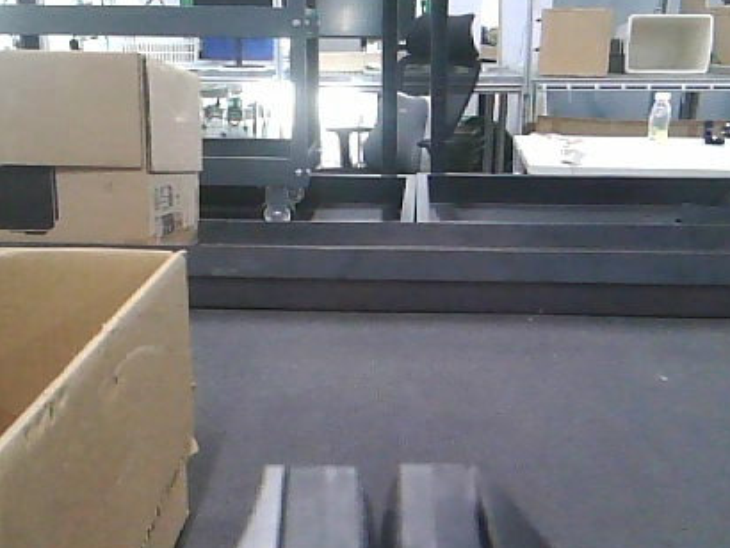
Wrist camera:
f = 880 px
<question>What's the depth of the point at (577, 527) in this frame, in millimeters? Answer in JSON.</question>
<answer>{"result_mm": 620}</answer>
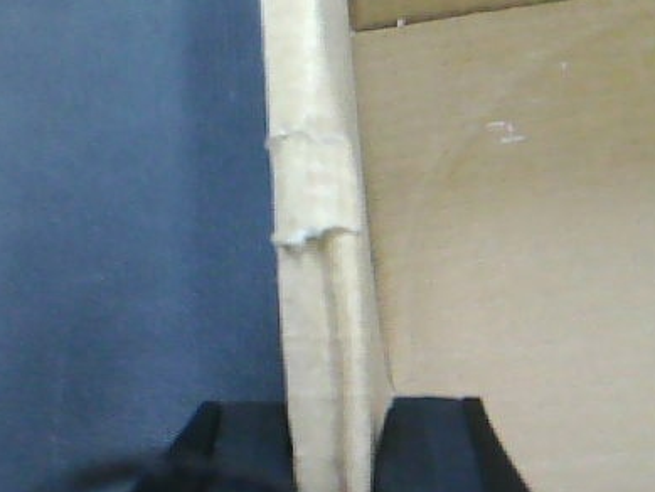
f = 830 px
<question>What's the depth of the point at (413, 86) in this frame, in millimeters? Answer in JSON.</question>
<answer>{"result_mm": 324}</answer>
